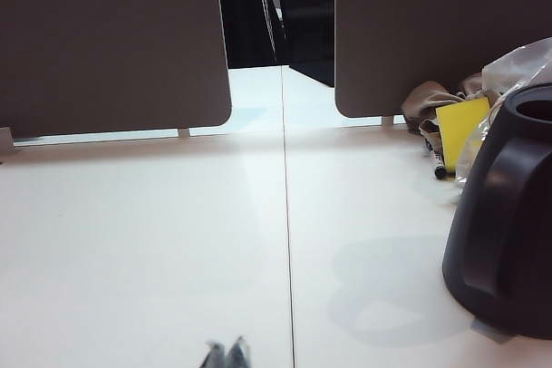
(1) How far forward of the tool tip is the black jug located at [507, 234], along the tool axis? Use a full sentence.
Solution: Moving straight along its axis, the tool tip reaches the level of the black jug located at [507, 234] after 0.162 meters.
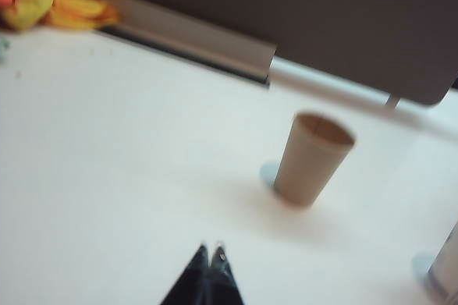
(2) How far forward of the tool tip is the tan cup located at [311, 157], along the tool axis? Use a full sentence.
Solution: Moving straight along its axis, the tool tip reaches the level of the tan cup located at [311, 157] after 0.243 meters.
